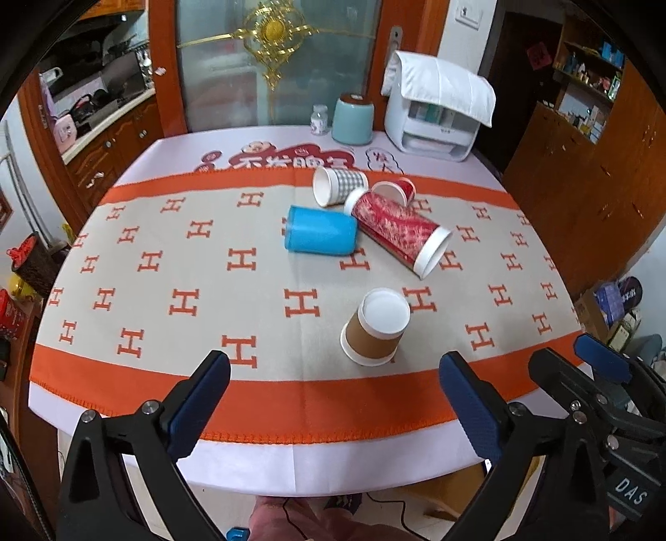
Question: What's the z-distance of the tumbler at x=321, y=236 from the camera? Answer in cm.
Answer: About 38.3 centimeters.

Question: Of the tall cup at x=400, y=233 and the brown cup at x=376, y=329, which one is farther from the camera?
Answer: The tall cup.

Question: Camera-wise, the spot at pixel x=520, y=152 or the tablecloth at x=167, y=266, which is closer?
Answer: The tablecloth at x=167, y=266.

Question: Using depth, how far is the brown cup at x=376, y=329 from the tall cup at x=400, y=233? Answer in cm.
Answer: About 18.1 centimeters.

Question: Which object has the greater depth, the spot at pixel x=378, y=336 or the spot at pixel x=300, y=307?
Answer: The spot at pixel x=300, y=307.

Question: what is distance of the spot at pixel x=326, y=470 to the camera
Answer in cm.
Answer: About 24.6 centimeters.

